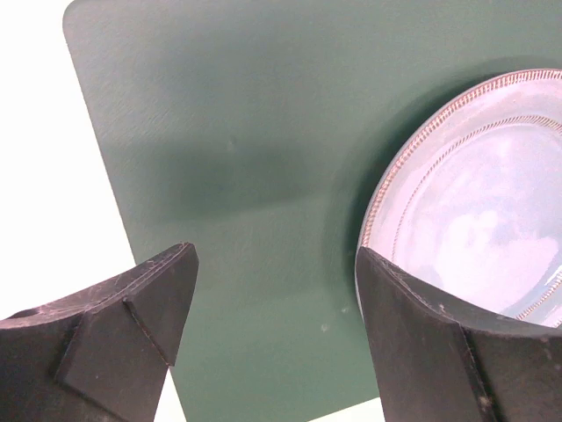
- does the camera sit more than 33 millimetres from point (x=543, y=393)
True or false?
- true
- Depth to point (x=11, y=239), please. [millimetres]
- About 173 millimetres.
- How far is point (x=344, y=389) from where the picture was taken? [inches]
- Somewhere near 10 inches.
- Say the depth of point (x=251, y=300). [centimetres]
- Close to 22 centimetres.
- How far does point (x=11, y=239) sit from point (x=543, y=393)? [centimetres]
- The distance is about 22 centimetres.
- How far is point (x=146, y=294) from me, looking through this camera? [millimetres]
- Point (x=146, y=294) sits about 98 millimetres away.
